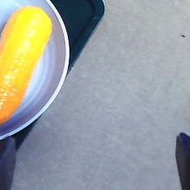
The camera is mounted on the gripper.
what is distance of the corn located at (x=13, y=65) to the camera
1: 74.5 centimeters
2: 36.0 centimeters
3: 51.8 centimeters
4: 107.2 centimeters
2
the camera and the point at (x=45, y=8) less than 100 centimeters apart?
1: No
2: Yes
2
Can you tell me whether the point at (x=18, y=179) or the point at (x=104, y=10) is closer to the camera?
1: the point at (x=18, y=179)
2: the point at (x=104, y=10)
1
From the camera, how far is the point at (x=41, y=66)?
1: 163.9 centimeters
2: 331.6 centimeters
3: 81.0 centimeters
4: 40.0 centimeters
4
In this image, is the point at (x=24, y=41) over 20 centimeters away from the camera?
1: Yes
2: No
1
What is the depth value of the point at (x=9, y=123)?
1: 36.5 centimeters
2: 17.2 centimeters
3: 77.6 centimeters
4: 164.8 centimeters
1
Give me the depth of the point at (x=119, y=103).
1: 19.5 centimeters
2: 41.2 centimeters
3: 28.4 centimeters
2
